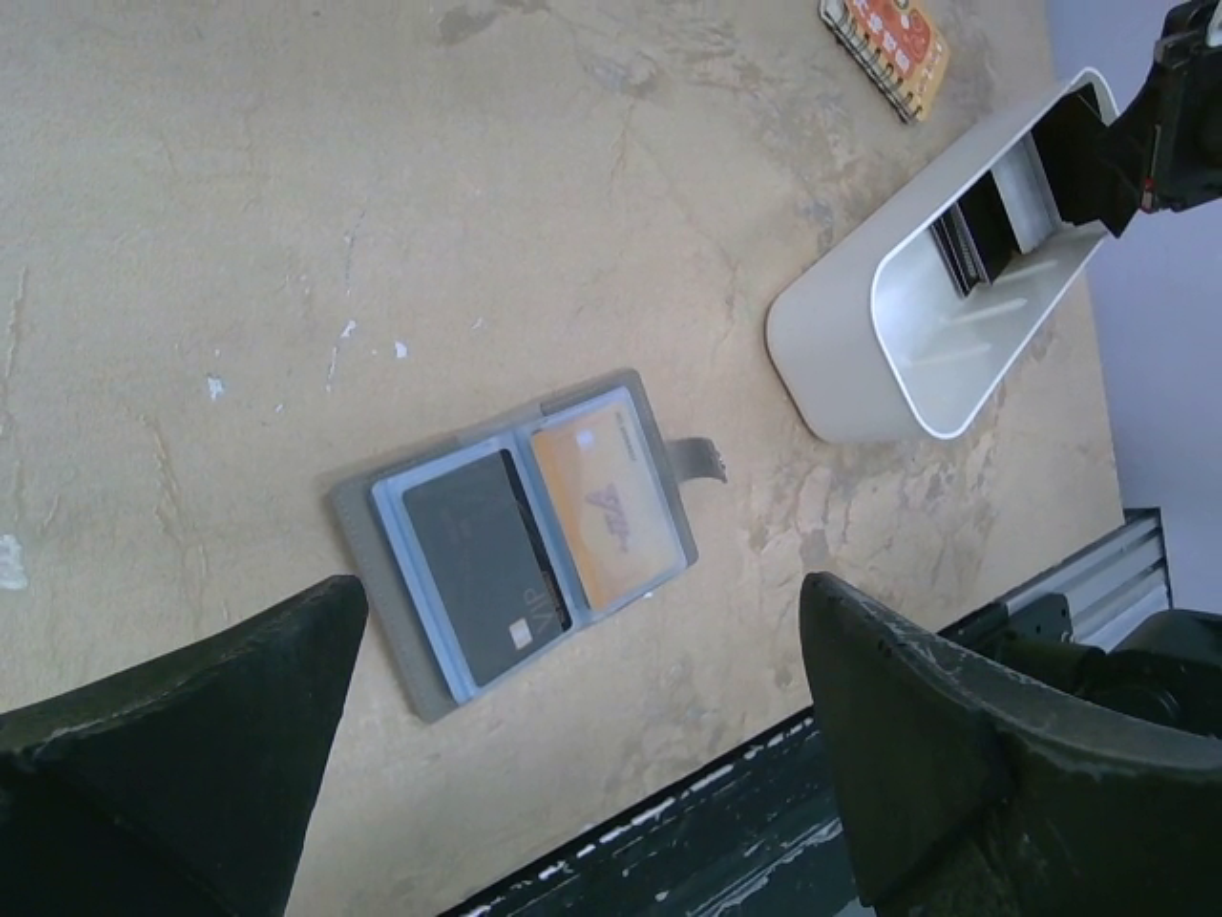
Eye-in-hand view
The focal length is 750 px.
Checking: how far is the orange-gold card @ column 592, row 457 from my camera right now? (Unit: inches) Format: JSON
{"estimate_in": 13.4}
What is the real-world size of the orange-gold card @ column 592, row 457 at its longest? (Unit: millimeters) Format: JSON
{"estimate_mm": 88}
